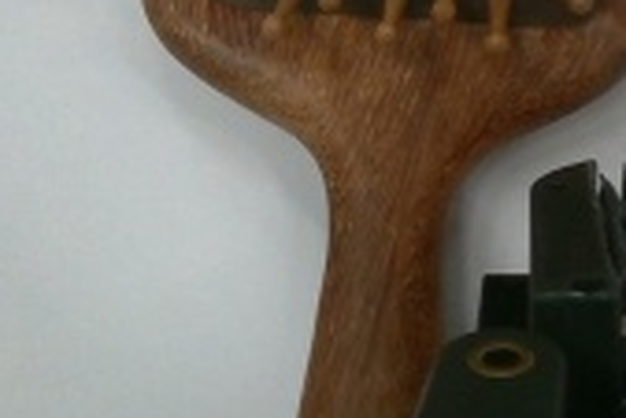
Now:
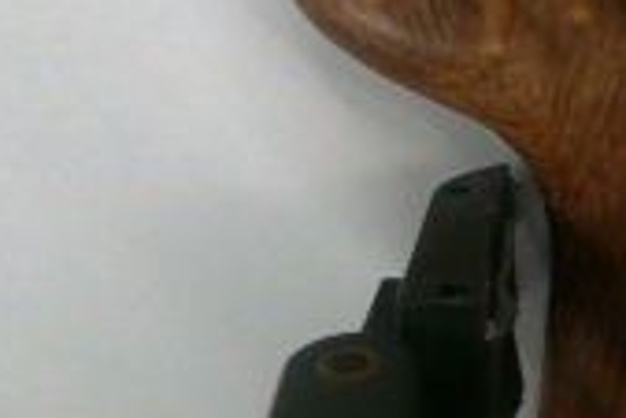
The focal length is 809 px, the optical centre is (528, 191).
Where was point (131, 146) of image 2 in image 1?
[4, 150]
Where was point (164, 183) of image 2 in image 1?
[24, 181]
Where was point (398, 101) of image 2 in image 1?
[224, 125]
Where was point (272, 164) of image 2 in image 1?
[115, 169]
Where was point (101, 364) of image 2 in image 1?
out of view
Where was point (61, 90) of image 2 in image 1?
out of view
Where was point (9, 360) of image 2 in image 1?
out of view
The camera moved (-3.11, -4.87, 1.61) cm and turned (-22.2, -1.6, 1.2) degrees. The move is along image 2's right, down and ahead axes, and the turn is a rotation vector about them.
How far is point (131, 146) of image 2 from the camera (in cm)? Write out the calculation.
Same point in image 1: (4, 150)
Lens distortion: small
Corrected for the turn = (4, 150) rotated by (22.2, 1.6, -1.2) degrees = (-18, -172)
Parallax in y = -172 - 146 = -318 px
Pixels from centre = -172 - 191 = -363 px
Depth = (focal length · move down - pixels from centre · move ahead) / parallax = (809 · (-4.87) - (-363) · 1.61) / (-318) = (-3939.83 - (-584.43)) / (-318) = -3355.4 / (-318) = 10.6 cm
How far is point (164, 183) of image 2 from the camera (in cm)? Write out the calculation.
Same point in image 1: (24, 181)
Lens distortion: small
Corrected for the turn = (24, 181) rotated by (22.2, 1.6, -1.2) degrees = (12, -136)
Parallax in y = -136 - 183 = -319 px
Pixels from centre = -136 - 191 = -327 px
Depth = (focal length · move down - pixels from centre · move ahead) / parallax = (809 · (-4.87) - (-327) · 1.61) / (-319) = (-3939.83 - (-526.47)) / (-319) = -3413.36 / (-319) = 10.7 cm
